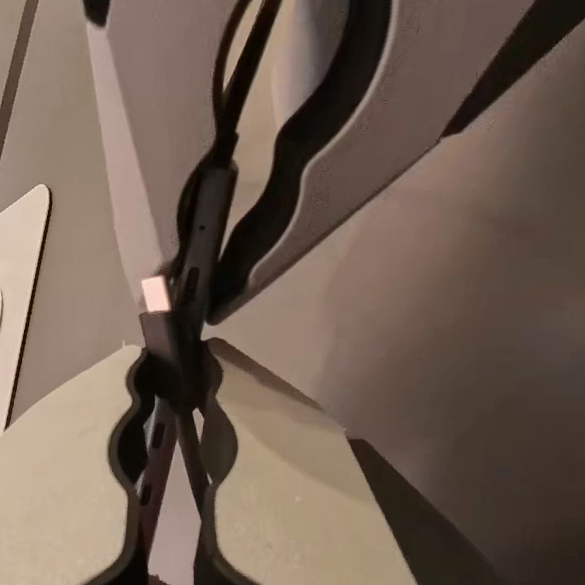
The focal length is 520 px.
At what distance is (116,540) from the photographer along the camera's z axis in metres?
0.065

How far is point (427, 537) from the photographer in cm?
7.6

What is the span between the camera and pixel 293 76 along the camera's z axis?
0.442ft

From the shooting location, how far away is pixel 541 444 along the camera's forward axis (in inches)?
5.33

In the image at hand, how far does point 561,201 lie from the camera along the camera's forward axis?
0.515 feet

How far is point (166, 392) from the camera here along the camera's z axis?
116mm

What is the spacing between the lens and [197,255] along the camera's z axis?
0.372 feet

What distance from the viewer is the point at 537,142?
6.59 inches

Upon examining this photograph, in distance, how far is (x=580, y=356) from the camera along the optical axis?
139 mm
